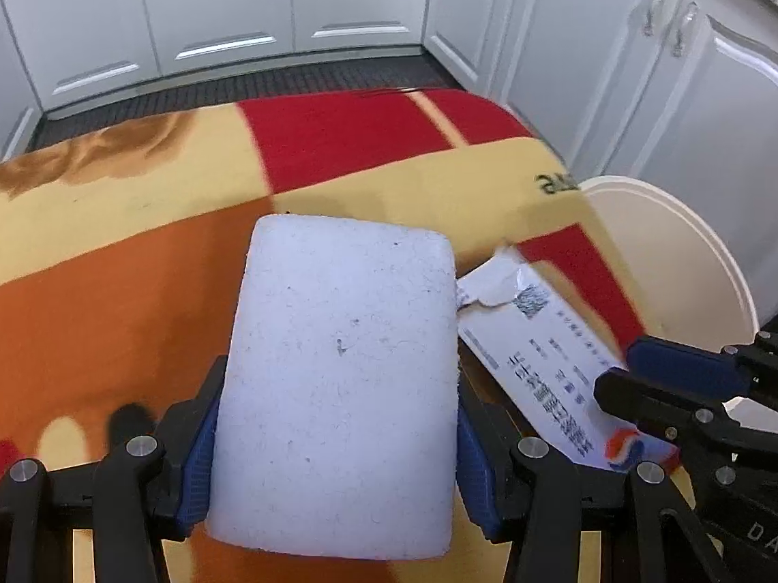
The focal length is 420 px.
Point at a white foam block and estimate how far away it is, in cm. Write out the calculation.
Location: (336, 416)
Edge pixels: (225, 377), (457, 398)
Size in pixels = √((457 - 225)² + (398 - 377)²) = 233 px
True size ≈ 5.4 cm
Depth = focal length × true size / size in pixels = 420 × 5.4 / 233 = 9.7 cm
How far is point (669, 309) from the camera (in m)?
0.405
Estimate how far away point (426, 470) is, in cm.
8.4
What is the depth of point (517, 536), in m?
0.060
